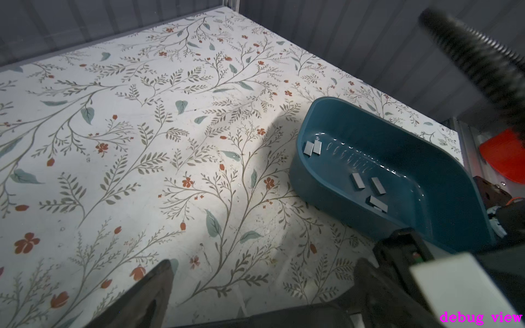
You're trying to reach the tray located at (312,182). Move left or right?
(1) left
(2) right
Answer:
2
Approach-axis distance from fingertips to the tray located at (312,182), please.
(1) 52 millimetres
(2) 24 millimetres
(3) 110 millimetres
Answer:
3
